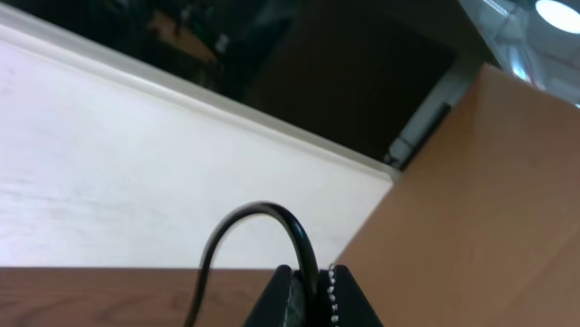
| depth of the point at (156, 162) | 605 millimeters |
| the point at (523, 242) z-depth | 768 millimeters |
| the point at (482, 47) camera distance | 980 millimeters |
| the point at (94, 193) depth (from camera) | 582 millimeters |
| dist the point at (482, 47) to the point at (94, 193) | 1024 millimeters |
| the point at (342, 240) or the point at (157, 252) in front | the point at (157, 252) |
